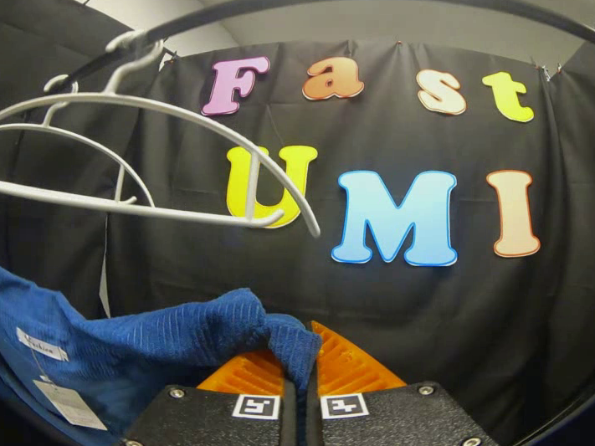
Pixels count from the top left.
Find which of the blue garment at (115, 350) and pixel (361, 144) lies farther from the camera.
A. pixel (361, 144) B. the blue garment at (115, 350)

A. pixel (361, 144)

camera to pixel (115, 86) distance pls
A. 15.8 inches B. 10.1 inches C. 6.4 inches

C. 6.4 inches

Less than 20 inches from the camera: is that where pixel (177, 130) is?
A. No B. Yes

A. No

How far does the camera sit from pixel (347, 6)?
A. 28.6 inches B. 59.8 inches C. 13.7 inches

B. 59.8 inches

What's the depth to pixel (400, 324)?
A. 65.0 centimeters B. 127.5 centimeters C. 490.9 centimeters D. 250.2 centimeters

A. 65.0 centimeters

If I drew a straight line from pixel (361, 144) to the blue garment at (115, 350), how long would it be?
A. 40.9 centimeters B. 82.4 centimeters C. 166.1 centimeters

B. 82.4 centimeters

